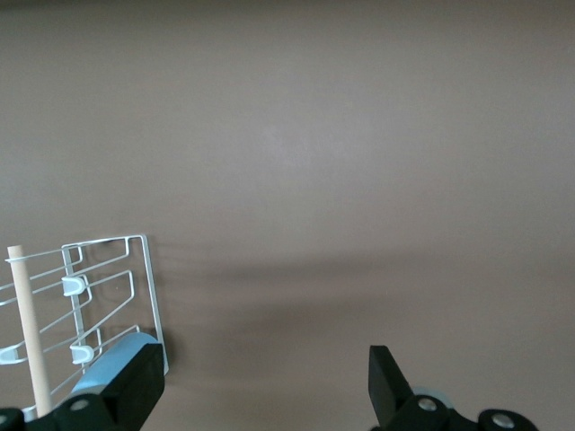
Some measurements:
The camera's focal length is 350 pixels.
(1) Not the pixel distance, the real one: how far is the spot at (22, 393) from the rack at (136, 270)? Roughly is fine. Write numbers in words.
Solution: Twenty-nine centimetres
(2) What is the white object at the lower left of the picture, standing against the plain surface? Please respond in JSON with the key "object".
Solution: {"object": "wire rack"}
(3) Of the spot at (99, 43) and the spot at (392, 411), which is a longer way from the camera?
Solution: The spot at (99, 43)
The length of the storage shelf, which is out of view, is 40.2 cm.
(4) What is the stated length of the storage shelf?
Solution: The stated length of the storage shelf is 40.2 cm.
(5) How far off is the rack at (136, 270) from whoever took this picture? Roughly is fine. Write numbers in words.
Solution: Fifty-four centimetres
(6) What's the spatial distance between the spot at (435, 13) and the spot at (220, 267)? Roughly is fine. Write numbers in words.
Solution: Forty-eight centimetres
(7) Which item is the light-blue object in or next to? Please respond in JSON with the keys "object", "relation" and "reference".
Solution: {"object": "light-blue object", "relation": "next to", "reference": "white wire rack"}
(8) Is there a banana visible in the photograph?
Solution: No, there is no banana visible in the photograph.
